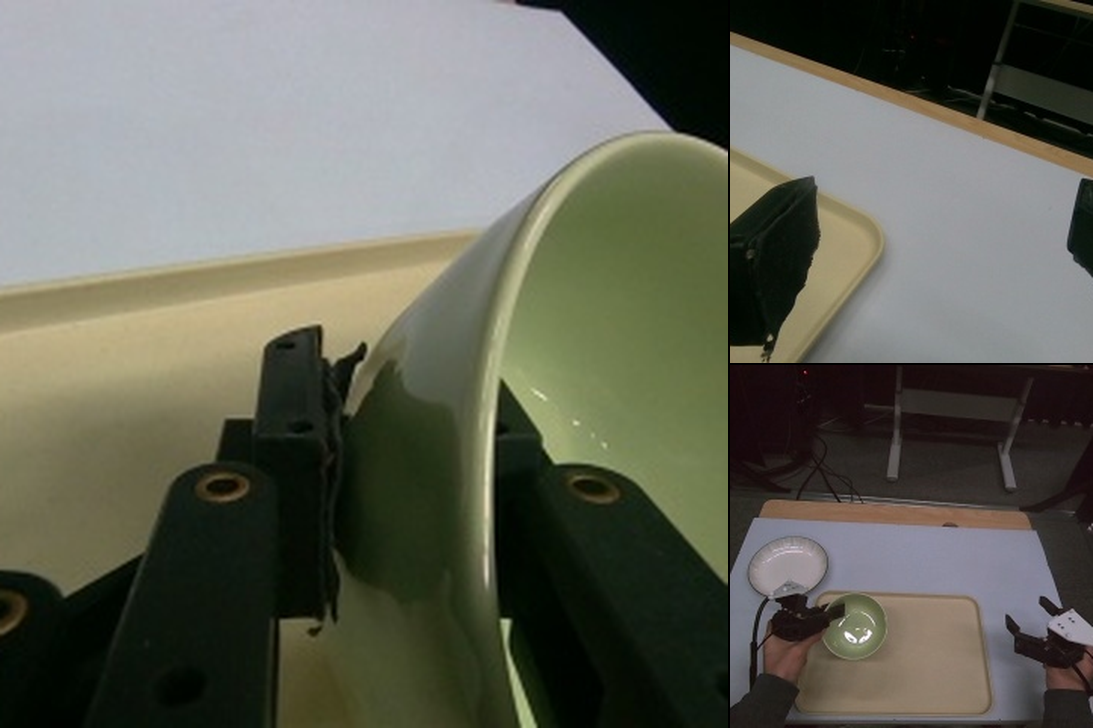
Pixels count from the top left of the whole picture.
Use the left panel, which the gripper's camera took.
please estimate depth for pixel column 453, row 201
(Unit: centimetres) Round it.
33 centimetres
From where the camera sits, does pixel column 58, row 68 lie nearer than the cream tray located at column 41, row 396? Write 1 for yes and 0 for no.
0
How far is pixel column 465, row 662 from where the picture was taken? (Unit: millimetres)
68 millimetres
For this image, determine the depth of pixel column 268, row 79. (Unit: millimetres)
312 millimetres
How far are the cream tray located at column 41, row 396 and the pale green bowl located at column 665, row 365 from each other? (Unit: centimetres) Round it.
16 centimetres
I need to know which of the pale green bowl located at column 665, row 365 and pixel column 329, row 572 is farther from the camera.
the pale green bowl located at column 665, row 365
